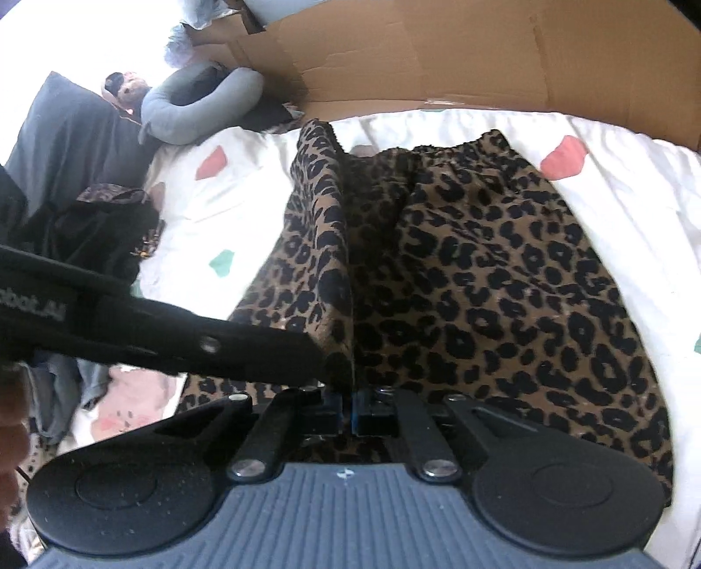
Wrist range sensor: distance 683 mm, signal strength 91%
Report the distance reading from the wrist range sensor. 683 mm
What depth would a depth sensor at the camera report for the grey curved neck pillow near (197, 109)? About 46.8 cm
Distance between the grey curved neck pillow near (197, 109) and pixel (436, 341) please About 56.0 cm
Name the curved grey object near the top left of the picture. A neck pillow
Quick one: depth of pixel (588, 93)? About 27.4 cm
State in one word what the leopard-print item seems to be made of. Fabric
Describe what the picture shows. A black and grey gripper is held over a leopard-print garment spread on a bed, with assorted belongings to the left and a brown panel behind.
